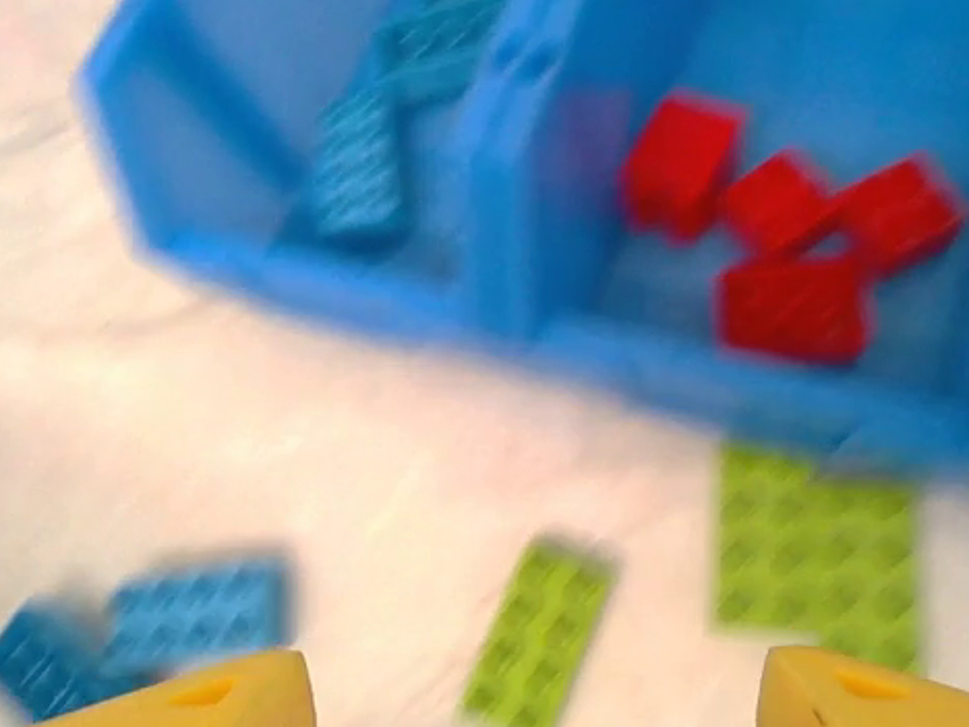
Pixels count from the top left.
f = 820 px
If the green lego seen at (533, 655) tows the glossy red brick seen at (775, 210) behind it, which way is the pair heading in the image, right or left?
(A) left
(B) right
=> A
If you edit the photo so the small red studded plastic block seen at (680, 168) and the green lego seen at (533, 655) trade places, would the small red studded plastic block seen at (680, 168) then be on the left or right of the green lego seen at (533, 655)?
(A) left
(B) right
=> A
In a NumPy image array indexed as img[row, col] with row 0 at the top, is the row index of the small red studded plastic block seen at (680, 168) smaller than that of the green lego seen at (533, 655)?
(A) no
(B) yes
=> B
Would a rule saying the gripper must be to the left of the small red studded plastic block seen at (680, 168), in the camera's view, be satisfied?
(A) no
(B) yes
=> B
